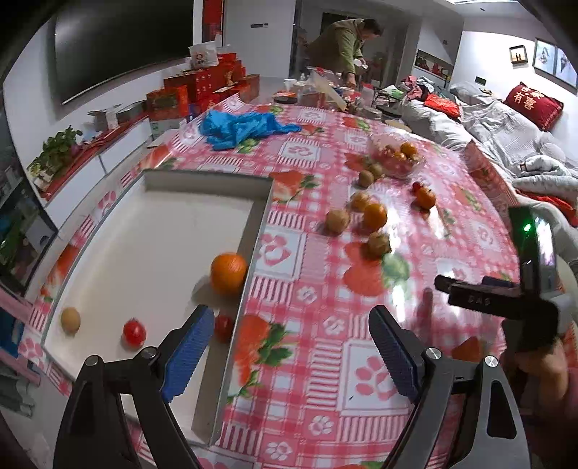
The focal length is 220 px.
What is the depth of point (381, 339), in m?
0.09
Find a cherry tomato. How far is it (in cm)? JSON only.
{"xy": [133, 331], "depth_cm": 15.0}
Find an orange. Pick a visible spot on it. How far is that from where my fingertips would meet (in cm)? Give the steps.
Where the fingertips would meet: pixel (290, 304), depth ≈ 13.1 cm
Orange: pixel (227, 267), depth ≈ 18.3 cm
Ahead = object depth - fingertip depth = 18.3 - 13.1 = 5.2 cm
Right of the fingertips ≈ -5.3 cm
Down from the fingertips ≈ -1.7 cm
Total distance = √(ahead² + right² + down²) = √(5.2² + (-5.3)² + (-1.7)²) = 7.6 cm
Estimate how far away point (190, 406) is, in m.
0.14
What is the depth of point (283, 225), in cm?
27.6
